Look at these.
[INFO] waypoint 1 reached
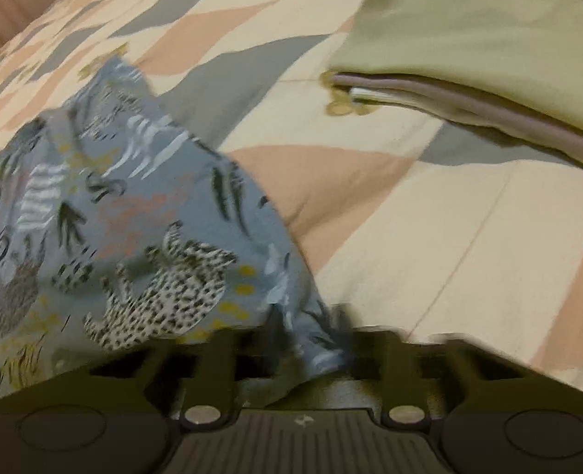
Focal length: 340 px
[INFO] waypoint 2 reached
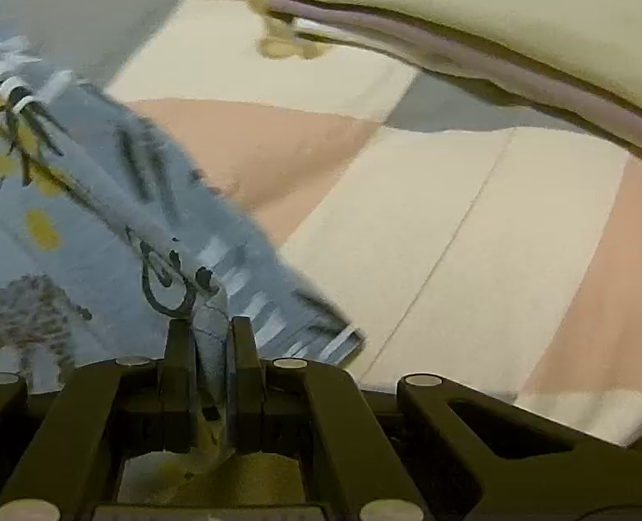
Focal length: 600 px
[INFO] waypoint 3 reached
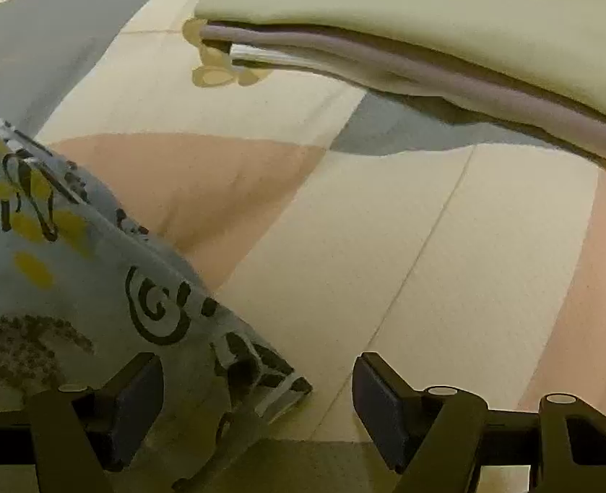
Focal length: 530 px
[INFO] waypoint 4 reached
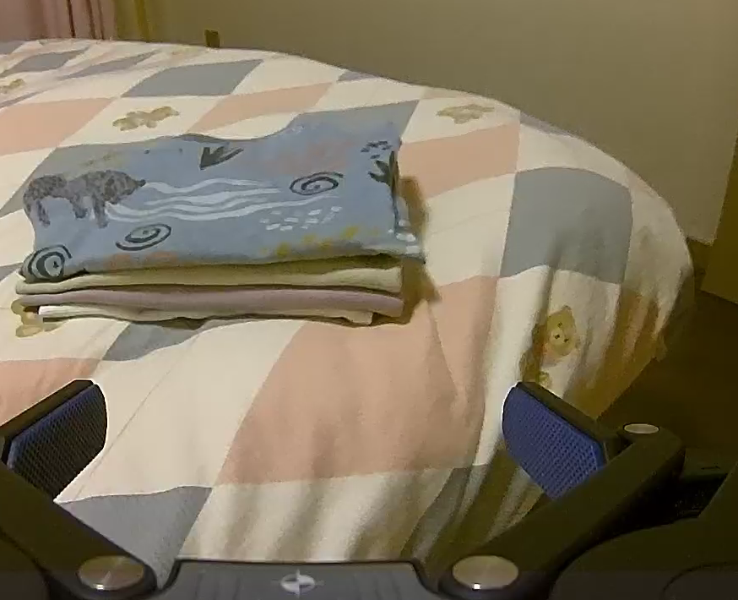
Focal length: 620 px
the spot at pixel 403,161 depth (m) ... 0.551
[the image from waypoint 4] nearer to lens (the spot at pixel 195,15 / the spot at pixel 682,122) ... spot at pixel 682,122
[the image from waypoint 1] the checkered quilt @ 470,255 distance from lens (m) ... 0.151
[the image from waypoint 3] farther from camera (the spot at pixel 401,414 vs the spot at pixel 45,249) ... spot at pixel 45,249
